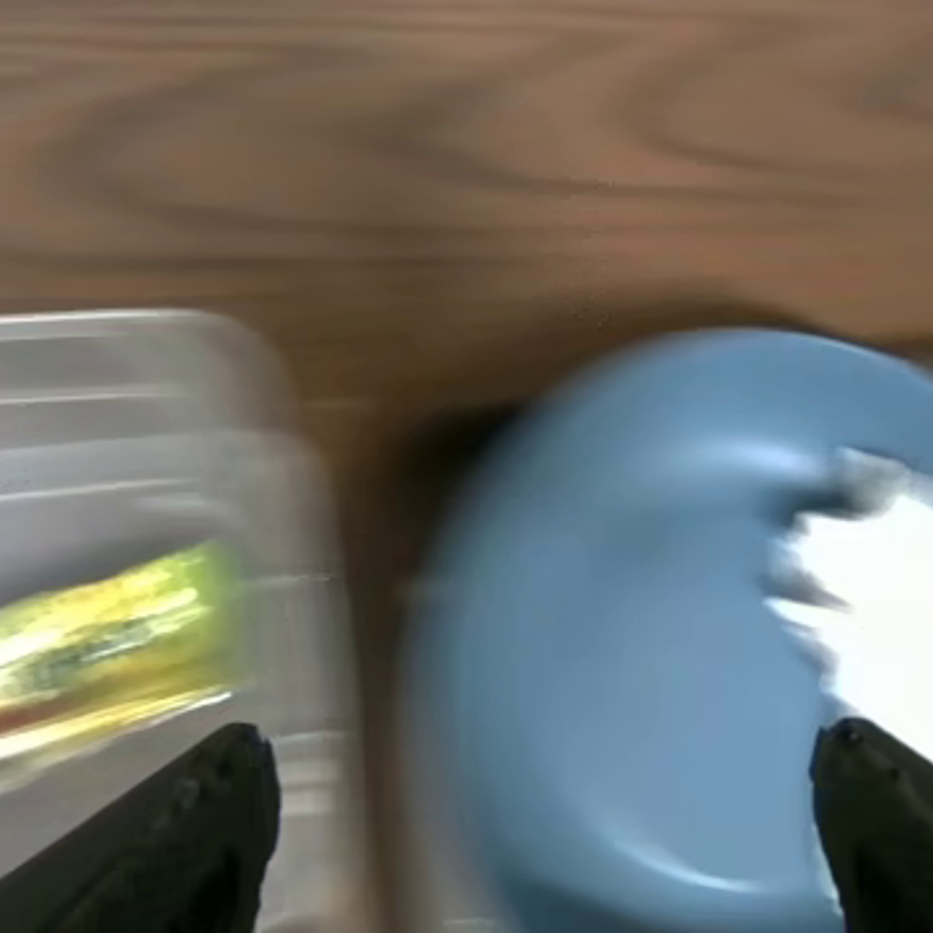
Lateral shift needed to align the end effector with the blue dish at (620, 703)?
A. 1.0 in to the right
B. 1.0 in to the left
A
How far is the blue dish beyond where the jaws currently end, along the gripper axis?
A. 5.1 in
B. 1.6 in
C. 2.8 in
A
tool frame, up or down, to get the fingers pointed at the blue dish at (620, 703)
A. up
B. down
B
